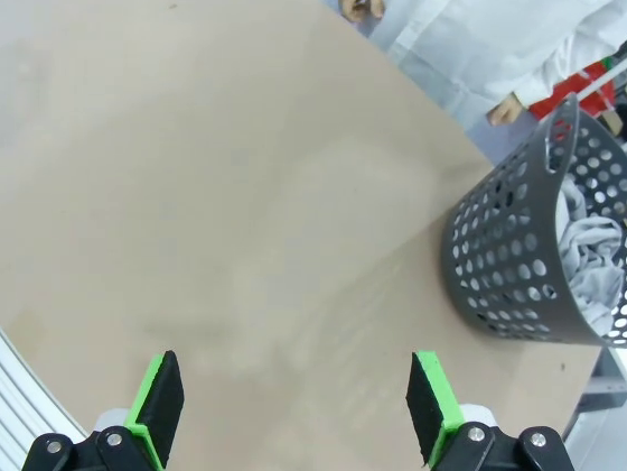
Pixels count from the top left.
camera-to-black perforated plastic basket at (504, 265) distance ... 355 mm
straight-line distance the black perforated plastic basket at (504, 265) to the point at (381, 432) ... 218 mm
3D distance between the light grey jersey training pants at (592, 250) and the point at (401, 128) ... 290 mm
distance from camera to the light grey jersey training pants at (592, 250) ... 411 mm
